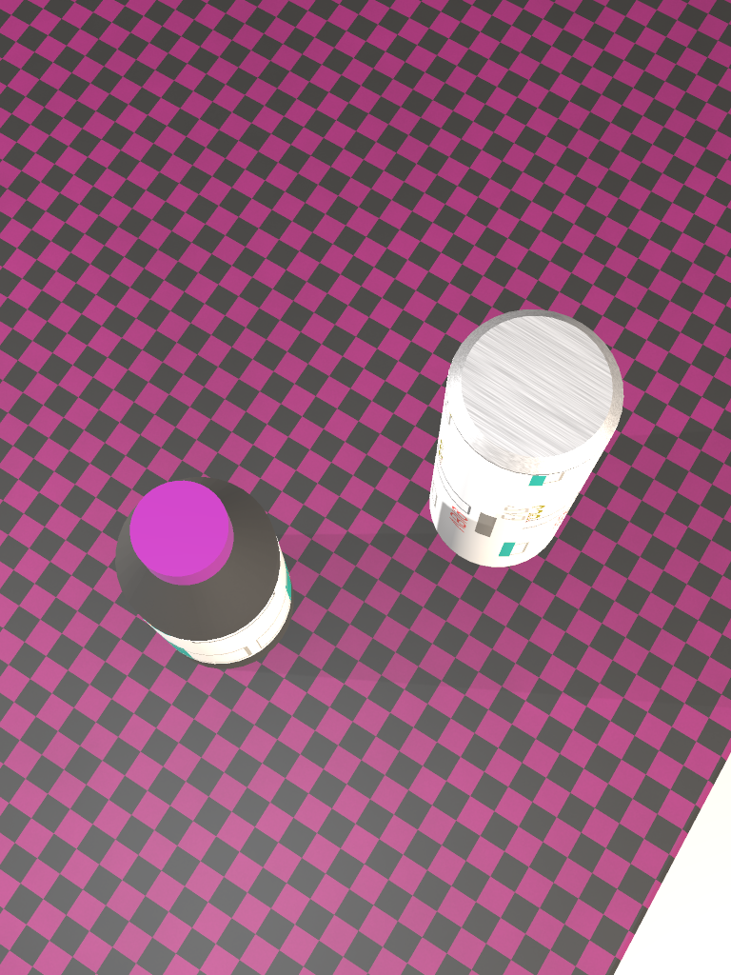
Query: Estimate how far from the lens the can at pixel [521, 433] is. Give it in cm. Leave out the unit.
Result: 35.2
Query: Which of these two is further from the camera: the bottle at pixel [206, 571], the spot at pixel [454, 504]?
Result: spot at pixel [454, 504]
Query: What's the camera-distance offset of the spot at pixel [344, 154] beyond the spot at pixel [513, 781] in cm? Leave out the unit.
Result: 7.6
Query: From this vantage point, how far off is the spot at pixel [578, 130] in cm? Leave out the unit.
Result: 53.3
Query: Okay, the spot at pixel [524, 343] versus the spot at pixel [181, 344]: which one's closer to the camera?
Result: spot at pixel [524, 343]
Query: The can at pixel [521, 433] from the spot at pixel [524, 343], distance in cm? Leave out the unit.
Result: 2.9
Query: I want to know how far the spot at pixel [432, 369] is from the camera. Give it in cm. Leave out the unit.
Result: 50.1
